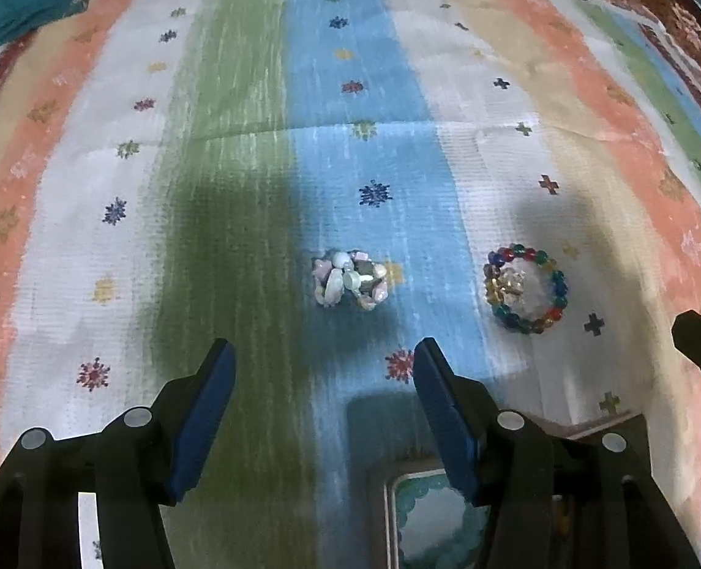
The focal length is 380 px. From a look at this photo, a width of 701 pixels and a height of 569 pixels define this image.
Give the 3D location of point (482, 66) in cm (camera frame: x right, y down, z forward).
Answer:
(13.6, -21.3, 31.2)

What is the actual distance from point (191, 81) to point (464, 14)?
33.1 centimetres

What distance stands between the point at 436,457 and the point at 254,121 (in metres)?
0.267

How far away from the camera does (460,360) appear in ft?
0.706

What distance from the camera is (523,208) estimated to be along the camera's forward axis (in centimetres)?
25.3

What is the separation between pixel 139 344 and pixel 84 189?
0.454 ft

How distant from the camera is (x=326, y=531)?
0.168m

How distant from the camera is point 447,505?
0.575ft

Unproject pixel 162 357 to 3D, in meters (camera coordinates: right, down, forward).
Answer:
(-0.107, 0.044, 0.195)

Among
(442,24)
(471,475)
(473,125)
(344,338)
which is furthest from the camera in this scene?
(442,24)

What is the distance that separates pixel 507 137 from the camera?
276 millimetres

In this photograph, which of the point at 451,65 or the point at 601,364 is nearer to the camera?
the point at 601,364

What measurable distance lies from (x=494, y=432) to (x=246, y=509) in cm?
15.1

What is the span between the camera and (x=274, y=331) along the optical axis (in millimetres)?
209

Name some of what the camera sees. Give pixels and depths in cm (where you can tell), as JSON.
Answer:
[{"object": "striped cloth", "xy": [226, 108], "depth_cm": 27.1}, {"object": "teal bracelet", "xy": [440, 561]}, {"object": "tray", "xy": [394, 536]}, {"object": "multicoloured bead bracelet", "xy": [526, 290]}, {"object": "pale stone-chip bracelet", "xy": [351, 279]}]

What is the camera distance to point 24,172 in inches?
9.12

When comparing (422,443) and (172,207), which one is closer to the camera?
(422,443)

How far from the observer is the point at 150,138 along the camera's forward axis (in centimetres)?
25.3
